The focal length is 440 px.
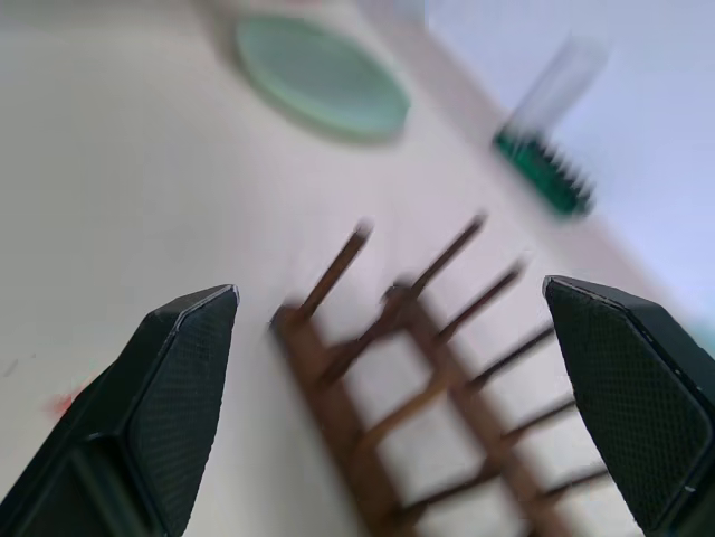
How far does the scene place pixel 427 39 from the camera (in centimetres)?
79.1

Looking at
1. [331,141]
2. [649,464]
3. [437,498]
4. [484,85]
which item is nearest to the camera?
[649,464]

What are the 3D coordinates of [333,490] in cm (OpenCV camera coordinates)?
(-0.9, 11.1, 22.0)

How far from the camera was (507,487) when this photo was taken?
258mm

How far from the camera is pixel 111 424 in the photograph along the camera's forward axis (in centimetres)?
5.7

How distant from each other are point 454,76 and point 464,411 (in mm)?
640

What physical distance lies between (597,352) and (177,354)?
0.247 ft

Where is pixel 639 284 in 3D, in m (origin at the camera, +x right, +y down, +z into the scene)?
(0.372, 0.020, 0.566)

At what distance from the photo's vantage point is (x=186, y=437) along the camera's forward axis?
7.2 centimetres

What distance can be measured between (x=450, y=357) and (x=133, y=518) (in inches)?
10.16

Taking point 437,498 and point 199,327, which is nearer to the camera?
point 199,327

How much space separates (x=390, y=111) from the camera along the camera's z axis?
51.2cm

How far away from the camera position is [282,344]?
250 millimetres

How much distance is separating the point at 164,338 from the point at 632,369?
76 millimetres

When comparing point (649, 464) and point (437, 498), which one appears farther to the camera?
point (437, 498)

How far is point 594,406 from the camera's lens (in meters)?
0.084

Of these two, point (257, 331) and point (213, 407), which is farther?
point (257, 331)

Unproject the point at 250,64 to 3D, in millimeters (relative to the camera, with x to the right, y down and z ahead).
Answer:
(-97, -196, 419)

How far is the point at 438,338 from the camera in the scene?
299 millimetres

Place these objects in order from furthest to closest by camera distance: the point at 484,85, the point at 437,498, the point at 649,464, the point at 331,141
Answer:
the point at 484,85
the point at 331,141
the point at 437,498
the point at 649,464

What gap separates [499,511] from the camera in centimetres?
25.3

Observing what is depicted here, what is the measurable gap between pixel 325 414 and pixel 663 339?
0.184m

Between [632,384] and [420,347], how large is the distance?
22.6cm
